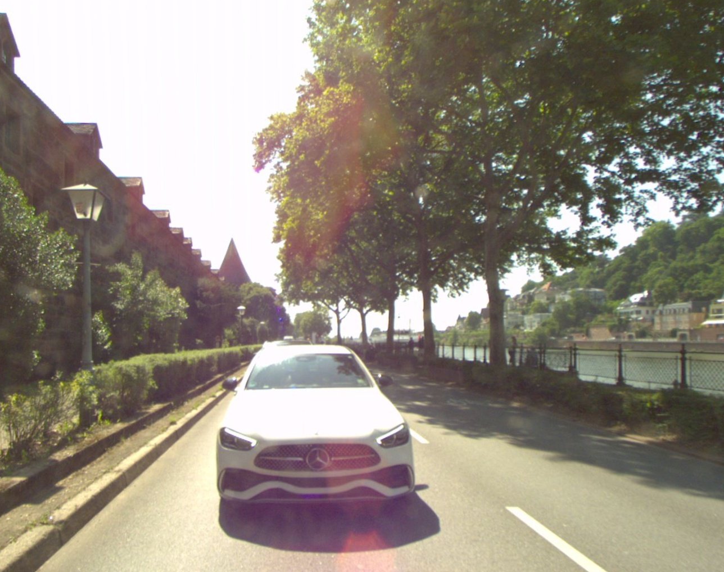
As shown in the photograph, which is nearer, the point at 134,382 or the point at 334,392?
the point at 334,392

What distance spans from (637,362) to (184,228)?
3917 cm

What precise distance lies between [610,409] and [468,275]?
3468 cm

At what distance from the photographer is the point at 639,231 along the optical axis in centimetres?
2288

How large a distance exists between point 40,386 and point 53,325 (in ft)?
11.0

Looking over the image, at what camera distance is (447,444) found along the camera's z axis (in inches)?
317

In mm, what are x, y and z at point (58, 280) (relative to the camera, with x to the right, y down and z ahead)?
(-7227, -138, 11238)

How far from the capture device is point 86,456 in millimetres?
5207

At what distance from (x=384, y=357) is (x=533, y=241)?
1088 centimetres

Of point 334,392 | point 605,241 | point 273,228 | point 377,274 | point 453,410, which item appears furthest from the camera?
point 377,274

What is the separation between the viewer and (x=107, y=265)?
19527 millimetres

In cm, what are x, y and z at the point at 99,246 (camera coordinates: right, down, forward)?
(-1117, -168, 2044)

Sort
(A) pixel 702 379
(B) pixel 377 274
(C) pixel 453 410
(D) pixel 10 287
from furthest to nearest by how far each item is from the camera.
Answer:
(B) pixel 377 274 → (A) pixel 702 379 → (C) pixel 453 410 → (D) pixel 10 287

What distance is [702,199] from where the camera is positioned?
20.5 m

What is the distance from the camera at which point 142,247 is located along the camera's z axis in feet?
88.6

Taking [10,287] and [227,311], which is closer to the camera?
[10,287]

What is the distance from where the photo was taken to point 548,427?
10387mm

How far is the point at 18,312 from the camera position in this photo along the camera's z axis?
10.5 meters

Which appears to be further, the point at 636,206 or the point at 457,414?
the point at 636,206

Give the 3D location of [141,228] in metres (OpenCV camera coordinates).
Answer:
(-12.22, -3.16, 26.98)

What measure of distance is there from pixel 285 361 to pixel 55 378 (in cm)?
1346

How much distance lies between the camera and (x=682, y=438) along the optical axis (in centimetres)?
827

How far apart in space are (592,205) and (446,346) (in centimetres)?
1661
